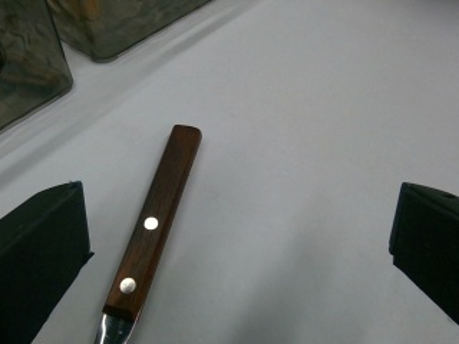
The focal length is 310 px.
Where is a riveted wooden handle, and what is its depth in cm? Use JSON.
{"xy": [125, 301], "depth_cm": 11.5}
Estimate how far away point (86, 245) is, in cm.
8.4
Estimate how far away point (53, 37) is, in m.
0.164
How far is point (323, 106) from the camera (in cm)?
19.9
